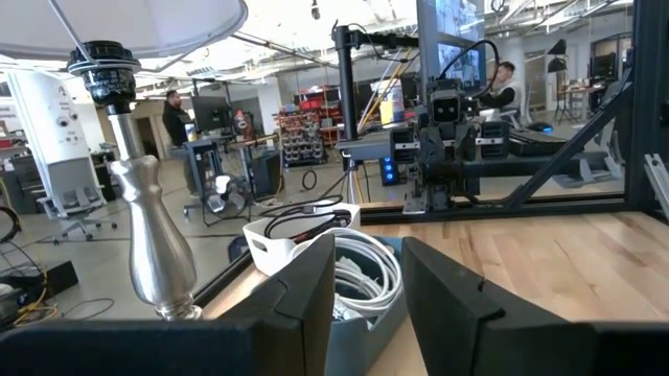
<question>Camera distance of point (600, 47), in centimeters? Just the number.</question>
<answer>347.3</answer>
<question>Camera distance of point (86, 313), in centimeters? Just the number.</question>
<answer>252.1</answer>
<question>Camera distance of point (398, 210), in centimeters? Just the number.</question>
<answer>66.1</answer>
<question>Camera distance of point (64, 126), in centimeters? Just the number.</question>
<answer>419.9</answer>
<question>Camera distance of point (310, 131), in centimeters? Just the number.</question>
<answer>460.1</answer>
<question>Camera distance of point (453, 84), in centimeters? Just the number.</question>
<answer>55.3</answer>
